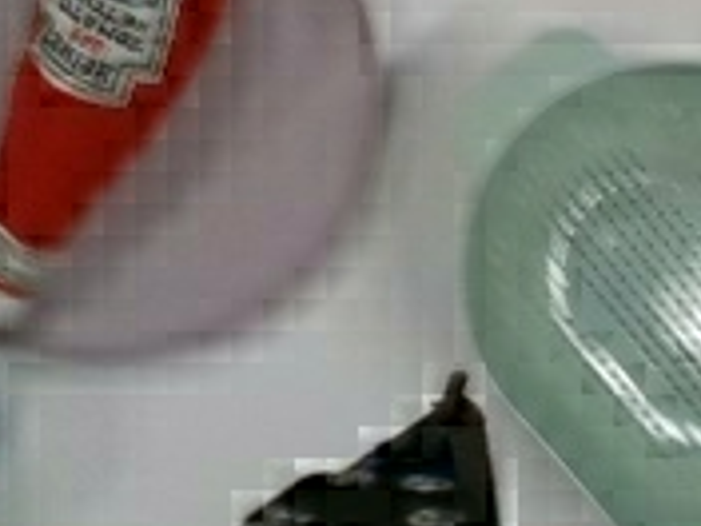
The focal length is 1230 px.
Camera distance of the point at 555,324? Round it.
57 centimeters
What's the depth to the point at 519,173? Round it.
56 centimeters
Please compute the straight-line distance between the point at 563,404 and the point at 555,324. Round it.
4 centimeters
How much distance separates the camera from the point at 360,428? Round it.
59 centimeters
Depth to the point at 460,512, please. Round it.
12 centimeters
